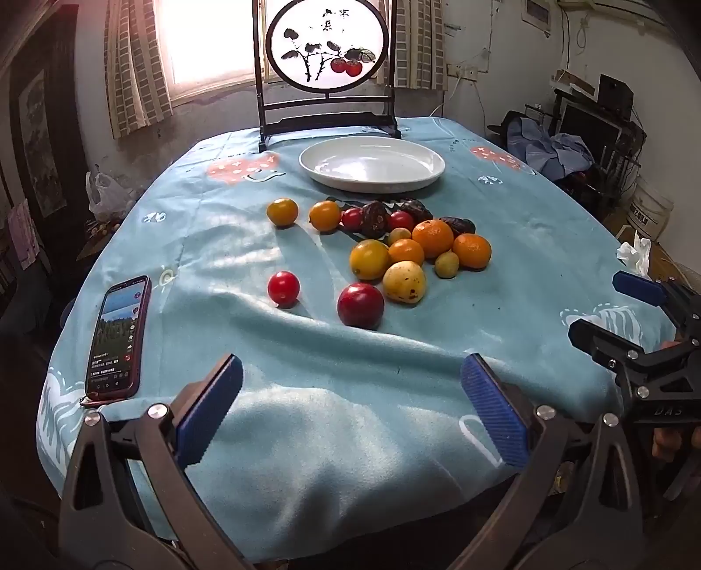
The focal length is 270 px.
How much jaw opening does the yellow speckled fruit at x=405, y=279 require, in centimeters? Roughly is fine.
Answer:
The real width of the yellow speckled fruit at x=405, y=279 is roughly 4 centimeters.
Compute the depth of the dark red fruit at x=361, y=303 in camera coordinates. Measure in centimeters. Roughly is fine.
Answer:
The camera is separated from the dark red fruit at x=361, y=303 by 21 centimeters.
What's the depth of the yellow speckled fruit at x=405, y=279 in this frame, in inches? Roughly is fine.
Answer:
The depth of the yellow speckled fruit at x=405, y=279 is 9 inches.
